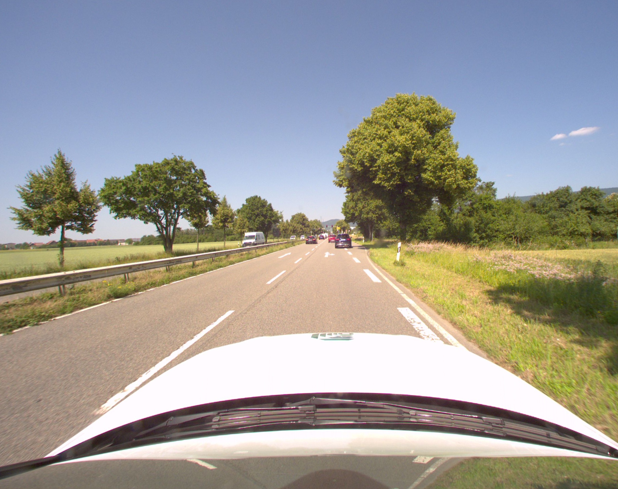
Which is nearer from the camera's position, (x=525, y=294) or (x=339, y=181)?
(x=525, y=294)

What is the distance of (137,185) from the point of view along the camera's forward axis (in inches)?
1105

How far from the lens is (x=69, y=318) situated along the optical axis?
18.5ft

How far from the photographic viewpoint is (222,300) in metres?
6.59

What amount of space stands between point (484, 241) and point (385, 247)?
979 cm

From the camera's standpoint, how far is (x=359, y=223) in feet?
188

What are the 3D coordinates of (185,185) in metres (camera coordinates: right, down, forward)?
(-14.68, -7.01, 32.18)

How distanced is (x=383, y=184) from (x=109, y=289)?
18.4m

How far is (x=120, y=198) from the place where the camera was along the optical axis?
29.3 meters

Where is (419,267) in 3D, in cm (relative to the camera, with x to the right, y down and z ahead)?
(474, 99, 1081)

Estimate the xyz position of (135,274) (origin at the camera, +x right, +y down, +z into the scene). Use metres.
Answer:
(-6.36, 1.06, 10.18)

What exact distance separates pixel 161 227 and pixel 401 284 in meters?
31.7

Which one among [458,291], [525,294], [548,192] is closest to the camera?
[525,294]

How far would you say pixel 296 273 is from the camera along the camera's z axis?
10.7 meters

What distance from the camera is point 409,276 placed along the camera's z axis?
865 cm

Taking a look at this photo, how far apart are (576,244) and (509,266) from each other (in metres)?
26.5

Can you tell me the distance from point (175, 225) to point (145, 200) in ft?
21.0

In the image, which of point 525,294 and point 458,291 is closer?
point 525,294

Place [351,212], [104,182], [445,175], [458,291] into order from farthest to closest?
[351,212] → [104,182] → [445,175] → [458,291]

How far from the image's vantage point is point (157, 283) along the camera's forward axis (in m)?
9.05

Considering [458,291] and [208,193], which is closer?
[458,291]

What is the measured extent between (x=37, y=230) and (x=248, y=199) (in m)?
52.2

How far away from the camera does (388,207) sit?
80.5ft
